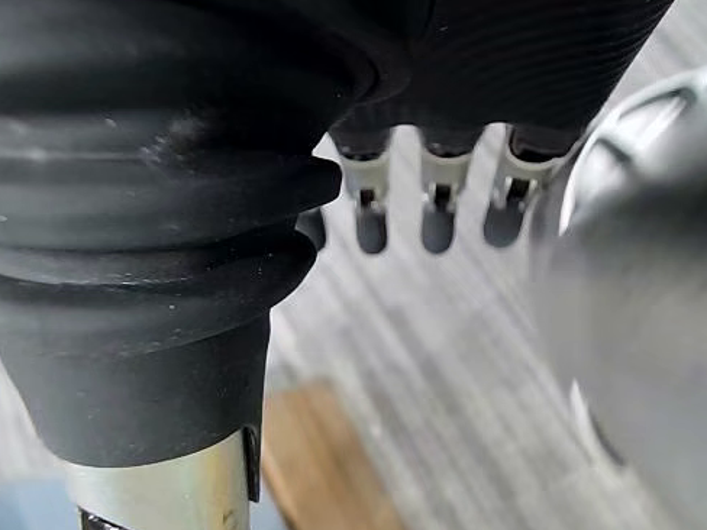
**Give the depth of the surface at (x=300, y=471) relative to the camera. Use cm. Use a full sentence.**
Seen from the camera, the surface at (x=300, y=471) lies at a depth of 63.1 centimeters.

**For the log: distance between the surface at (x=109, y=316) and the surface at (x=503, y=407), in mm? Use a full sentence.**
The surface at (x=109, y=316) and the surface at (x=503, y=407) sit about 604 millimeters from each other.

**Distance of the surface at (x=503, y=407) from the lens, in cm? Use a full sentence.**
The z-distance from the camera to the surface at (x=503, y=407) is 57.9 centimeters.

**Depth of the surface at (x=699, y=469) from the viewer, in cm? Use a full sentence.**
The surface at (x=699, y=469) appears at a camera distance of 12.3 centimeters.

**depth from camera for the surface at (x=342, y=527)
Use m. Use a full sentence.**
In this image, the depth of the surface at (x=342, y=527) is roughly 0.619 meters.

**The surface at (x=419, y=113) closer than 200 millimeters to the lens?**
Yes

